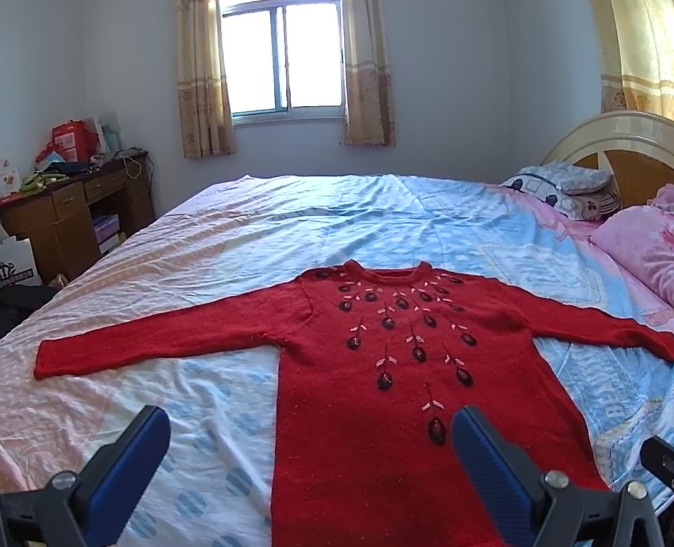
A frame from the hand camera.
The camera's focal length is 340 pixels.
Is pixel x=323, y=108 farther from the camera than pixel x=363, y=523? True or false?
True.
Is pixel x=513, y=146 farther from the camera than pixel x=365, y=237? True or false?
True.
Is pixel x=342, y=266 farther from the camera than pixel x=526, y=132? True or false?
False.
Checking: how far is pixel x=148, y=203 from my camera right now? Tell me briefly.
I'd estimate 8 ft.
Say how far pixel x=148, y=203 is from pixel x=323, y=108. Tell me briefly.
I get 5 ft.
